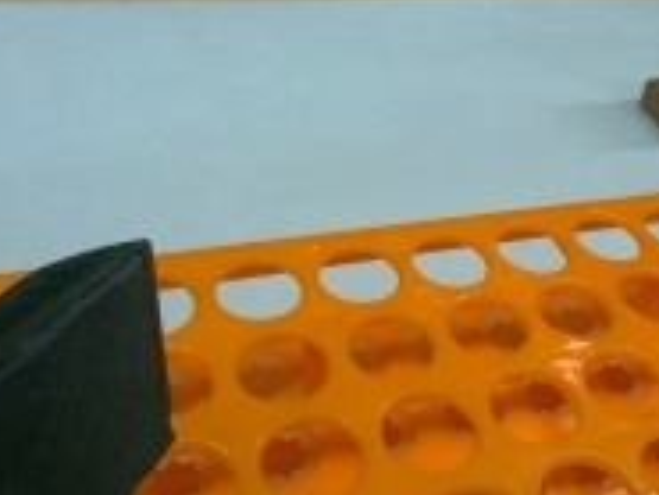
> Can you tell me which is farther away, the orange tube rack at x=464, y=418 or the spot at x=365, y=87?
The spot at x=365, y=87
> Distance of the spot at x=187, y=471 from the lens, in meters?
0.142 meters
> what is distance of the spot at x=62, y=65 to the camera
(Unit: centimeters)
33.9 centimeters
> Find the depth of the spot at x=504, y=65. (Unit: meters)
0.372 meters
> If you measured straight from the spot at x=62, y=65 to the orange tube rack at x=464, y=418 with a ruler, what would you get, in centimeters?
25.6 centimeters
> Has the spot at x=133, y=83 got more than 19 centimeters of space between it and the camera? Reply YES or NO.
YES
